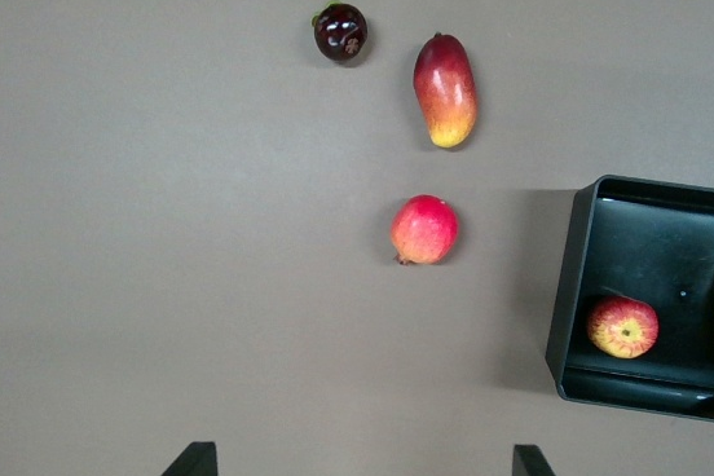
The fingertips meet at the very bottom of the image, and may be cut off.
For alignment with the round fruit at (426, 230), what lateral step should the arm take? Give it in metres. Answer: 0.043 m to the right, roughly.
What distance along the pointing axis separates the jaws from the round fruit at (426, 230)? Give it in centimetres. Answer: The round fruit at (426, 230) is 40.0 cm ahead.
